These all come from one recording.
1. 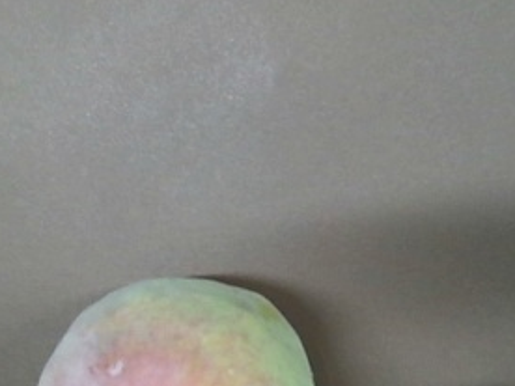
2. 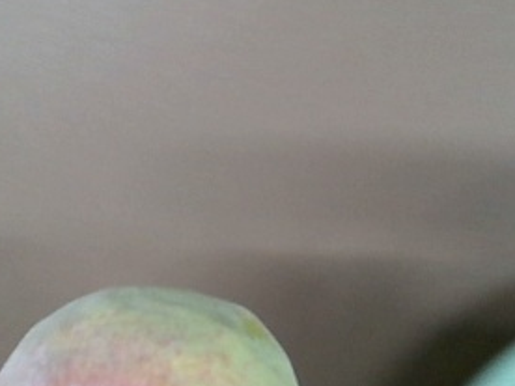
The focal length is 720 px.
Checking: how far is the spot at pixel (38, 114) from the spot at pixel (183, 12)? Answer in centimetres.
The estimated distance from the spot at pixel (183, 12) to the spot at pixel (38, 114) is 7.1 cm.
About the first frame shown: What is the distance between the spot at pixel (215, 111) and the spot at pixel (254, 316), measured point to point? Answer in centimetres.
Straight-line distance, the spot at pixel (215, 111) to the spot at pixel (254, 316): 6.5 cm.
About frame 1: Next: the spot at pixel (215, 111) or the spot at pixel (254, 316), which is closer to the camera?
Of the spot at pixel (215, 111) and the spot at pixel (254, 316), the one in front from the camera's view is the spot at pixel (254, 316).
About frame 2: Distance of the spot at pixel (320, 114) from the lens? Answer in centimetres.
The spot at pixel (320, 114) appears at a camera distance of 28.0 cm.
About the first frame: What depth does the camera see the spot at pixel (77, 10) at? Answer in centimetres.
By my estimate, the spot at pixel (77, 10) is 21.8 cm from the camera.
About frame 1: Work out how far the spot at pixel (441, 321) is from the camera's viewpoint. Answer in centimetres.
The distance between the lens and the spot at pixel (441, 321) is 20.3 cm.
